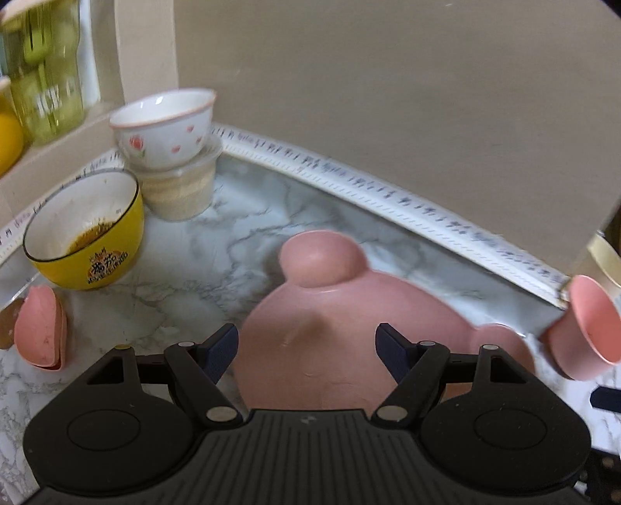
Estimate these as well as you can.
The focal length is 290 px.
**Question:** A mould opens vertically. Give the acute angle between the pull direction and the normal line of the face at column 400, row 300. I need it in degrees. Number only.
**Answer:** 38

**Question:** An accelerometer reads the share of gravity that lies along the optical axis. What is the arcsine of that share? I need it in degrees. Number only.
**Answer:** 46

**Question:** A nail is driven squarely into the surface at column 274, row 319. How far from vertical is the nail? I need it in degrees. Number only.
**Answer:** 35

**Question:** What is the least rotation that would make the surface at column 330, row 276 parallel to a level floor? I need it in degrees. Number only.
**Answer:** 25

